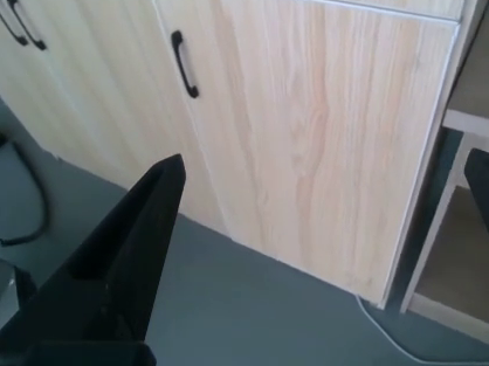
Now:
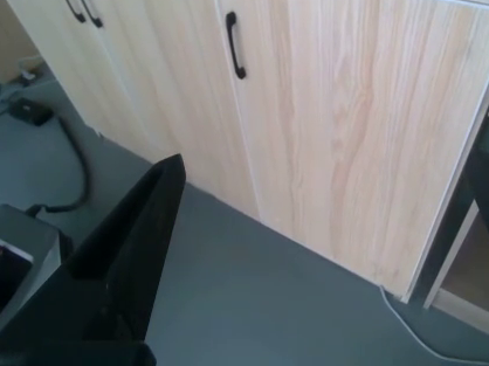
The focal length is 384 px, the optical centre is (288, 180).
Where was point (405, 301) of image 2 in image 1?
[381, 307]
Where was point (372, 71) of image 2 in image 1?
[324, 86]
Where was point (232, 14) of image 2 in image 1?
[177, 33]
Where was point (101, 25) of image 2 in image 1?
[44, 47]
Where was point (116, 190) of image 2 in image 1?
[77, 215]
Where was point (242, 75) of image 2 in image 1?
[195, 94]
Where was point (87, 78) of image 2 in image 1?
[36, 102]
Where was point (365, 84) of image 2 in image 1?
[319, 99]
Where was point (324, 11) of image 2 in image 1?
[270, 27]
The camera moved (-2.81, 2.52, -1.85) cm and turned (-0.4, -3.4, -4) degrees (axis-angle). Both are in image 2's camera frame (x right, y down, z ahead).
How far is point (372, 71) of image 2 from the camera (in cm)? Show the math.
Same point in image 1: (324, 86)
Lens distortion: small
With the camera's turn undone = (324, 86) rotated by (0.4, 3.4, 4) degrees = (354, 86)
Parallax in x = 354 - 372 = -18 px
Pixels from centre = 354 - 288 = 66 px
Depth = (focal length · move right - pixels from centre · move ahead) / parallax = (384 · (-2.81) - 66 · (-1.85)) / (-18) = (-1079.04 - (-122.1)) / (-18) = -956.94 / (-18) = 53.2 cm
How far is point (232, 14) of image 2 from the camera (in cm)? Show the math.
Same point in image 1: (177, 33)
Lens distortion: small
With the camera's turn undone = (177, 33) rotated by (0.4, 3.4, 4) degrees = (211, 26)
Parallax in x = 211 - 232 = -21 px
Pixels from centre = 211 - 288 = -77 px
Depth = (focal length · move right - pixels from centre · move ahead) / parallax = (384 · (-2.81) - (-77) · (-1.85)) / (-21) = (-1079.04 - 142.45) / (-21) = -1221.49 / (-21) = 58.2 cm
